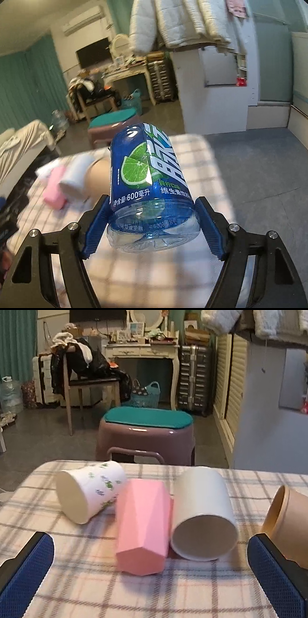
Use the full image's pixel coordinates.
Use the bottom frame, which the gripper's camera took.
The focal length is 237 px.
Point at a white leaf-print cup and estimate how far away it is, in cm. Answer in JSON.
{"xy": [88, 491], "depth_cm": 27.0}
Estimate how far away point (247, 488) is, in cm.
36.9
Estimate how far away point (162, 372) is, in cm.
232.8
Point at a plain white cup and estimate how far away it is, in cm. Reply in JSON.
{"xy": [202, 511], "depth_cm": 21.8}
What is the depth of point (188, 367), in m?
2.11
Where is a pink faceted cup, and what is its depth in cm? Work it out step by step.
Location: (145, 524)
Edge pixels: (116, 526), (169, 529)
Apparent span = sqrt((169 - 116)**2 + (529 - 526)**2) = 53 px
Physical span ~ 5.5 cm
Depth = focal length * physical span / apparent span = 237 * 5.5 / 53 = 24.6 cm
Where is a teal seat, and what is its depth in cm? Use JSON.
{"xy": [148, 418], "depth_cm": 80.0}
